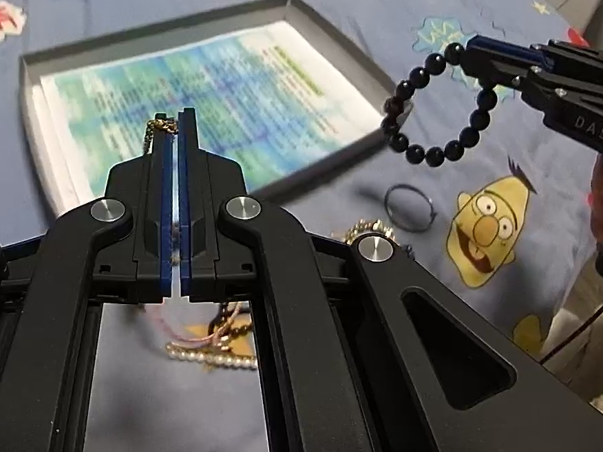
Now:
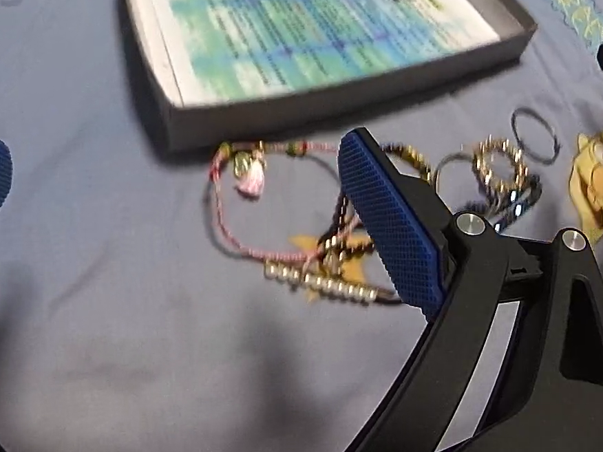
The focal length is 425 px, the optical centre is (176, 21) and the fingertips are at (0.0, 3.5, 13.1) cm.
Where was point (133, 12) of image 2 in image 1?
[36, 140]
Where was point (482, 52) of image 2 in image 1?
[358, 143]
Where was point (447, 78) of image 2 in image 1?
[322, 171]
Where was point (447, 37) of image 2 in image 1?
[325, 124]
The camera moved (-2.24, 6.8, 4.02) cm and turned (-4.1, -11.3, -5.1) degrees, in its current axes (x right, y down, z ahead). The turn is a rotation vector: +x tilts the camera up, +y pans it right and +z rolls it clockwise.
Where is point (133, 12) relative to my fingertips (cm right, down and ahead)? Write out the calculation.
In image 1: (36, 140)
Lens distortion: too large to triangulate
Depth by eye ≈ 26.1 cm
Right of the camera = (x - centre x) · depth / focal length = (133 - 176) · 26.1 / 425 = -2.6 cm
Down from the camera = (y - centre y) · depth / focal length = (12 - 21) · 26.1 / 425 = -0.6 cm
Offset = (right, down, depth) - fingertips = (-2.6, -0.6, 26.1) - (0.0, 3.5, 13.1) = (-2.6, -4.1, 13.0) cm
If I closed now, would that point be between the fingertips? no
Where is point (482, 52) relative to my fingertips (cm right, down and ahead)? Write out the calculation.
In image 1: (358, 143)
Lens distortion: too large to triangulate
Depth by eye ≈ 22.8 cm
Right of the camera ≈ 20.4 cm
Down from the camera ≈ 2.0 cm
Offset = (right, down, depth) - fingertips = (20.4, 2.0, 22.8) - (0.0, 3.5, 13.1) = (20.4, -1.5, 9.7) cm
If I closed now, would that point be between the fingertips? no
